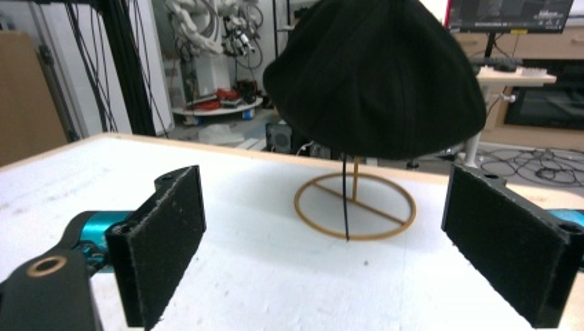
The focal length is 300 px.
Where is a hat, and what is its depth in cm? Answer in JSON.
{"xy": [375, 76], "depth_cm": 24.5}
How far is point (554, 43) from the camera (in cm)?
194.8
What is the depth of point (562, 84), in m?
2.013
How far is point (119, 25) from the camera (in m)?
1.236
